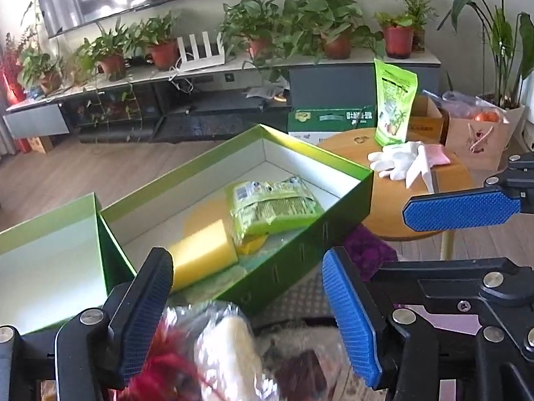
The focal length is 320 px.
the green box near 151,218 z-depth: 43 cm
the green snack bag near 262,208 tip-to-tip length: 11 cm
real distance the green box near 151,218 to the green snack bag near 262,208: 16 cm
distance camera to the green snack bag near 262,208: 39 cm
